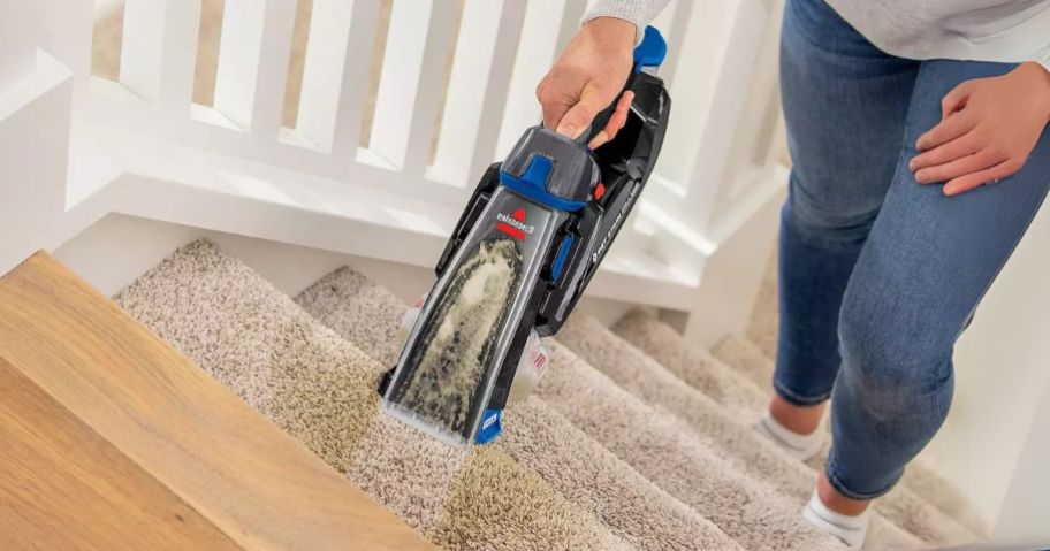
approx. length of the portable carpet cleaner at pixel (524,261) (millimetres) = 360
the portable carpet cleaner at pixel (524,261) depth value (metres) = 1.506
